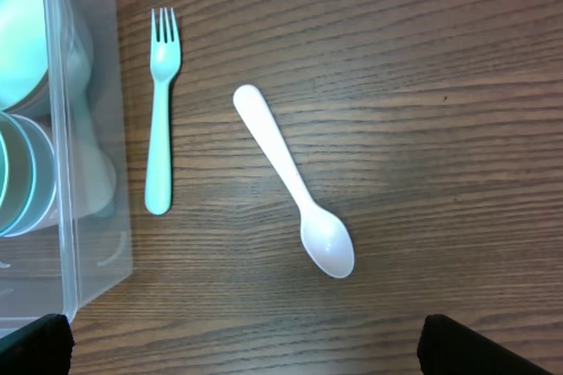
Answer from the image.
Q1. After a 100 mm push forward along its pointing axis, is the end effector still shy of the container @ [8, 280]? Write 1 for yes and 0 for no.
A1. 1

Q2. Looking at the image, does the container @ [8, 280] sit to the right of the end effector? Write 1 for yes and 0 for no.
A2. 0

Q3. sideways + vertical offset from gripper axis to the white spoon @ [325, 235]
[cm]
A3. 6.1 cm to the right, 6.1 cm down

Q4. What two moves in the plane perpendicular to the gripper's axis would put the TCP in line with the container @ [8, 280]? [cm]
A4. 21.1 cm to the left, 13.1 cm down

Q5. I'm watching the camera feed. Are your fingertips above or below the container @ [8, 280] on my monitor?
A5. below

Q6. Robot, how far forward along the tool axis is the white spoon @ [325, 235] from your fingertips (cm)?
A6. roughly 16.1 cm

